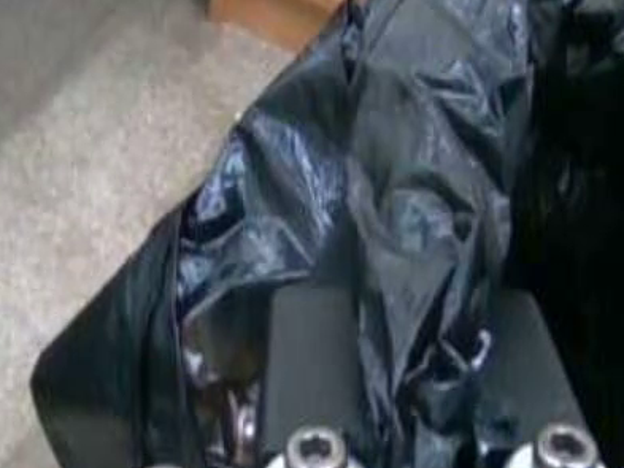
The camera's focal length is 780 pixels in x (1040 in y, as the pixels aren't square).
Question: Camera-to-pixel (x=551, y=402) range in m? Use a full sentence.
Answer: Along the camera's viewing axis, pixel (x=551, y=402) is 0.107 m out.

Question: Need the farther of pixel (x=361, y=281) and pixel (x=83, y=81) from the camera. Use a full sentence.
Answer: Of the pair pixel (x=361, y=281) and pixel (x=83, y=81), the one farther out is pixel (x=83, y=81).

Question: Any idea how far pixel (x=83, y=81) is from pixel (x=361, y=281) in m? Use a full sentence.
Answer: In the real scene, pixel (x=83, y=81) and pixel (x=361, y=281) are separated by 0.701 m, point to point.

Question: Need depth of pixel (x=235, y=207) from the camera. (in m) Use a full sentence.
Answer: The depth of pixel (x=235, y=207) is 0.141 m.

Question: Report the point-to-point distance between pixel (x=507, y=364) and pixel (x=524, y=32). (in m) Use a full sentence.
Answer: The vector from pixel (x=507, y=364) to pixel (x=524, y=32) has a length of 0.048 m.

